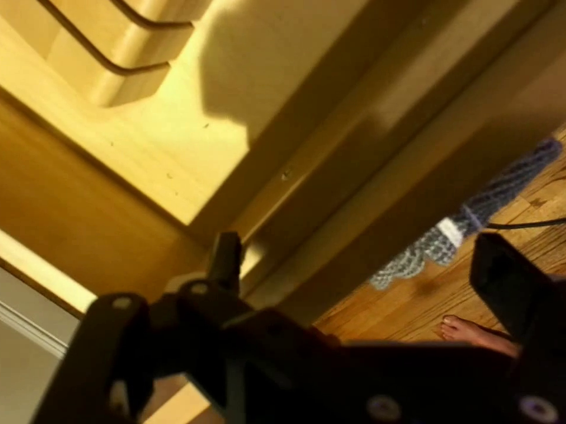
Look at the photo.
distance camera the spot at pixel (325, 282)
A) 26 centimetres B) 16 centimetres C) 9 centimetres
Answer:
B) 16 centimetres
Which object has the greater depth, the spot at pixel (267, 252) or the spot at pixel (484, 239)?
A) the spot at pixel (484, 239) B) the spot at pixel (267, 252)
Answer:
B) the spot at pixel (267, 252)
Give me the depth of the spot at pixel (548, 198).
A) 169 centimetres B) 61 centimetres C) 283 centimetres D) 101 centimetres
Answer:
D) 101 centimetres
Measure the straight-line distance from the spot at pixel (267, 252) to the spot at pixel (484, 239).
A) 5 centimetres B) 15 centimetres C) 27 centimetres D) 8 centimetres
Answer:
D) 8 centimetres
